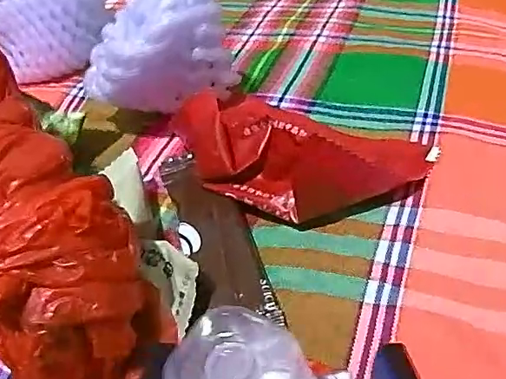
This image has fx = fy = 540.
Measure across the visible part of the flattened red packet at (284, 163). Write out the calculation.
Physical size ≈ 8.0 cm
Edge pixels: (176, 133), (402, 197)
Size in the image = √((402 − 176)² + (197 − 133)²) = 235 px
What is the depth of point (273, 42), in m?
0.26
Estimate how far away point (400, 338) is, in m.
0.14
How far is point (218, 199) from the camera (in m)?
0.18
